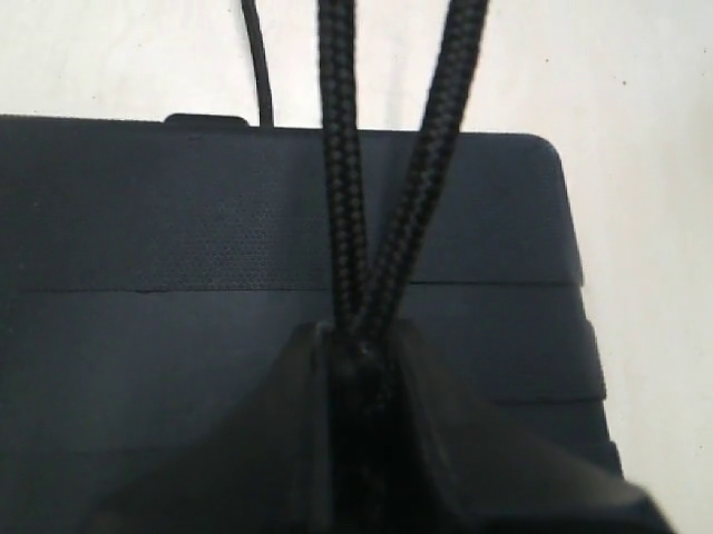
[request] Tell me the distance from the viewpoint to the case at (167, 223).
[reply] It's roughly 15.6 cm from the lens.
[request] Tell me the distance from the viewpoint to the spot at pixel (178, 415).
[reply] It's roughly 13.9 cm from the lens.
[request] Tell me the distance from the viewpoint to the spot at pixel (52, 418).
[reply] It's roughly 13.5 cm from the lens.
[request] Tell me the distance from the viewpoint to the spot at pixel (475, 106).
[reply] It's roughly 28.6 cm from the lens.
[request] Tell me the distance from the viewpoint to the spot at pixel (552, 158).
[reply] It's roughly 18.6 cm from the lens.
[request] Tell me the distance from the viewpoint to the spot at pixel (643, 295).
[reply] It's roughly 26.1 cm from the lens.
